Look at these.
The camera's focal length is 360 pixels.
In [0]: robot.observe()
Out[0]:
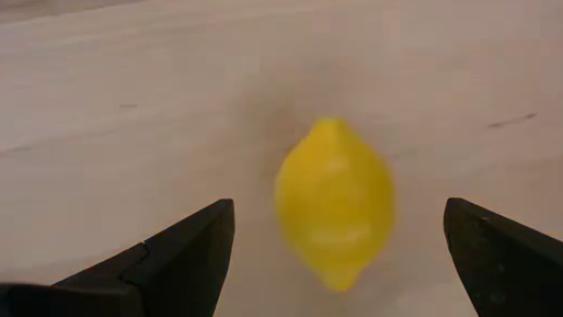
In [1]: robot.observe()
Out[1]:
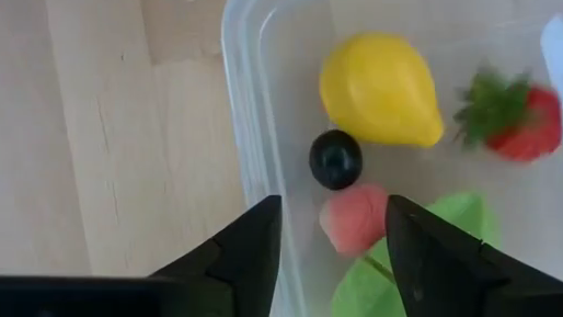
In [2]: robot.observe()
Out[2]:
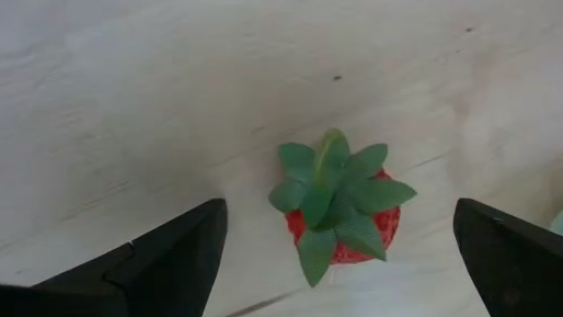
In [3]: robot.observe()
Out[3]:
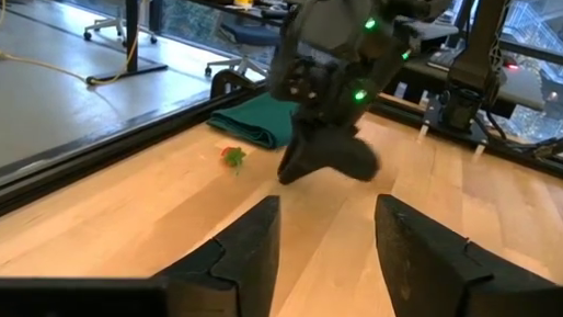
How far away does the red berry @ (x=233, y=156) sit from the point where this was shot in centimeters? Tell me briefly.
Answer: Maybe 44 centimeters.
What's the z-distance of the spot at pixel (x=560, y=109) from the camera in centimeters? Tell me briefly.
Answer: 287 centimeters from the camera.
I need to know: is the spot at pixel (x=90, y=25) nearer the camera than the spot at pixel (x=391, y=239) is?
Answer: no
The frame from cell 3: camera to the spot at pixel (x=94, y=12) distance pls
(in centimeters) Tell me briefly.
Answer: Roughly 401 centimeters.
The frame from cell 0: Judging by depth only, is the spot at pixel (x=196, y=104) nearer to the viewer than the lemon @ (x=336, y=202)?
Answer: no
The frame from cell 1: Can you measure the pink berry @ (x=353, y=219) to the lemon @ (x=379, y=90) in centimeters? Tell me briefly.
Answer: approx 5 centimeters
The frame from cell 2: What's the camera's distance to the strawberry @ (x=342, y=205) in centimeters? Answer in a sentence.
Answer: It's about 9 centimeters away.
